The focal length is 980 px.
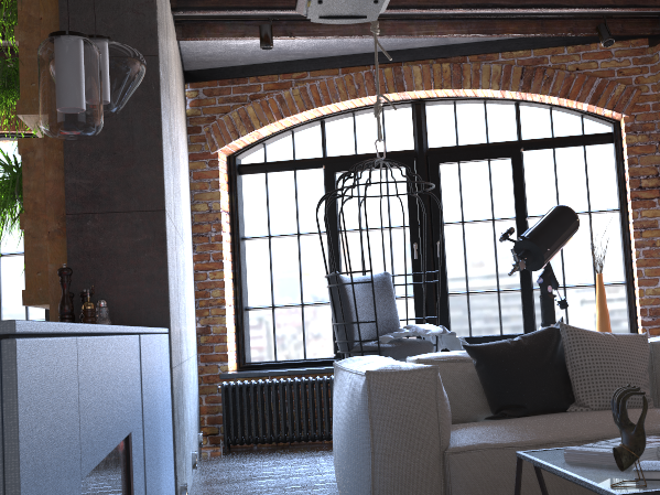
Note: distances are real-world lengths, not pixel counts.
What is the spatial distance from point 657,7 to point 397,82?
1888 mm

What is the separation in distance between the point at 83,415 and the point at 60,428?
24 cm

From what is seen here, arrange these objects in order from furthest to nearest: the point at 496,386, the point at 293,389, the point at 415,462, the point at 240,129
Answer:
the point at 240,129, the point at 293,389, the point at 496,386, the point at 415,462

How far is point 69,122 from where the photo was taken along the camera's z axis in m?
3.12

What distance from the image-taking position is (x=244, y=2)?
5560 millimetres

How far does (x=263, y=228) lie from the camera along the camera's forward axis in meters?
45.0

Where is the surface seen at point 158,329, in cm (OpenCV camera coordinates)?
(-62, 30, 361)

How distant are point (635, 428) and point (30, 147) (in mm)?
3079

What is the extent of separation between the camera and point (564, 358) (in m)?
4.01

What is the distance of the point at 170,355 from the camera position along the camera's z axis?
4173 millimetres

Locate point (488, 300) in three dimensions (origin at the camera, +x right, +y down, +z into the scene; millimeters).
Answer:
(7221, 2410, 44098)

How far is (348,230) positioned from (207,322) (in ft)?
3.98

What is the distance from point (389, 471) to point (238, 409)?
11.6 ft

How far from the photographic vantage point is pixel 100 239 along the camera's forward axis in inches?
165

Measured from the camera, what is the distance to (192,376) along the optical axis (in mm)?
6030

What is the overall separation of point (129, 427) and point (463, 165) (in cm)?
4293

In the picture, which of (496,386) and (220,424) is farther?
(220,424)

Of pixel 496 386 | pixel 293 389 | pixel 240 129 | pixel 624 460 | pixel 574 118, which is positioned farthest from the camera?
pixel 574 118

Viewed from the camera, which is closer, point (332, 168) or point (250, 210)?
point (332, 168)

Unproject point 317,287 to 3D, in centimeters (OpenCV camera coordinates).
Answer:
(-53, 181, 4487)

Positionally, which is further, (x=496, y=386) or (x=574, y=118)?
(x=574, y=118)

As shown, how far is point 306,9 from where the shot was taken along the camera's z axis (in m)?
4.33

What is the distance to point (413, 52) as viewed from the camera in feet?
22.6
